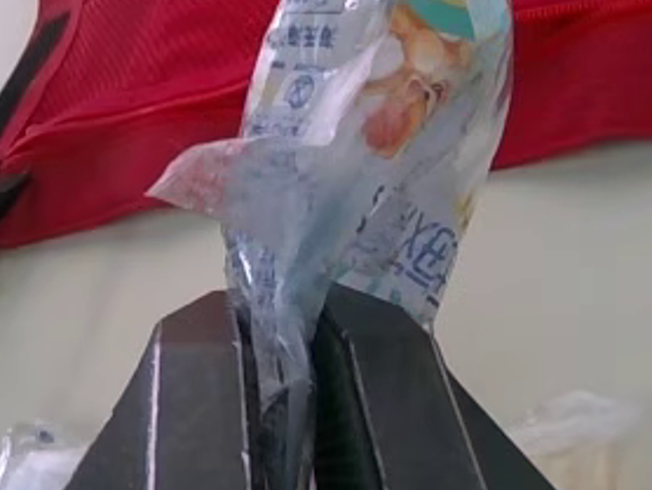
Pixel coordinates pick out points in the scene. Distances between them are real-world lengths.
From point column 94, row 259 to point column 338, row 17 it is 0.26 m.
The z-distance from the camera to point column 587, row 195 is 0.23 m.
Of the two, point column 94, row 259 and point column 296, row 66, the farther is point column 94, row 259.
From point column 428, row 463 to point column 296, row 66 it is 0.05 m.
